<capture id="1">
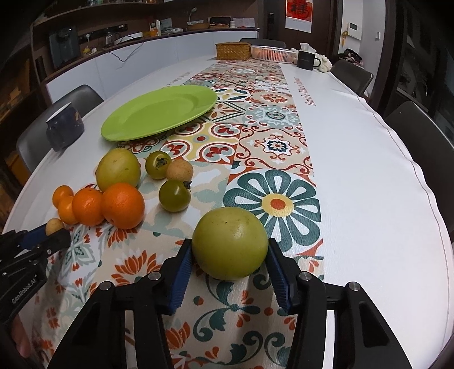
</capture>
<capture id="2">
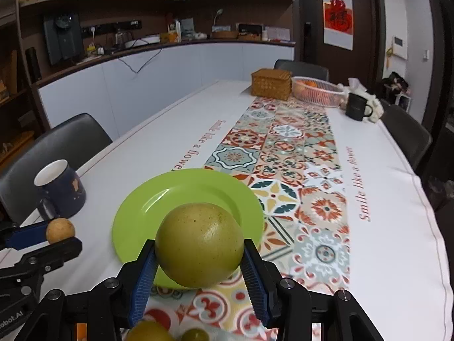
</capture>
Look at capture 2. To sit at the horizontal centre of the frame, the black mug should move right.
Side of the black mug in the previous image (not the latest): right.
